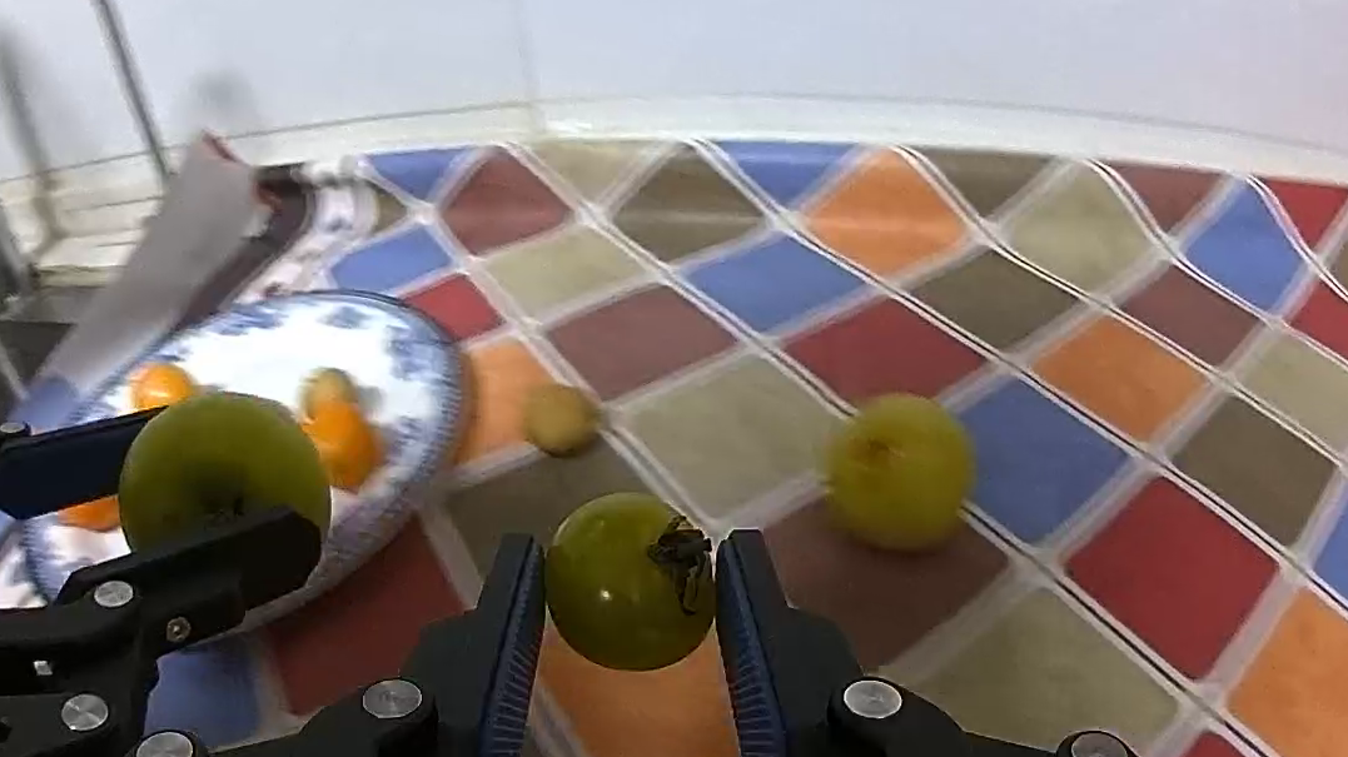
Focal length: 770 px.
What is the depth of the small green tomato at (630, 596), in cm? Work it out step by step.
Actual span ≈ 2.9 cm
Opposite edges: (630, 492), (630, 671)
Span in the image = 671 - 492 = 179 px
Distance = focal length · actual span / span in the image = 770 · 2.9 / 179 = 12.5 cm
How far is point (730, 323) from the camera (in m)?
0.346
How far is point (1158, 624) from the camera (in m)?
0.192
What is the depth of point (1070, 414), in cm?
27.2
